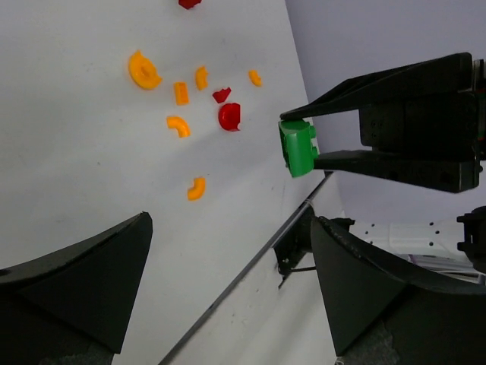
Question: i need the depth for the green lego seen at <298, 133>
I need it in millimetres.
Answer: 202 millimetres.

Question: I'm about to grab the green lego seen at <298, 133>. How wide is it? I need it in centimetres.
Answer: 2.3 centimetres.

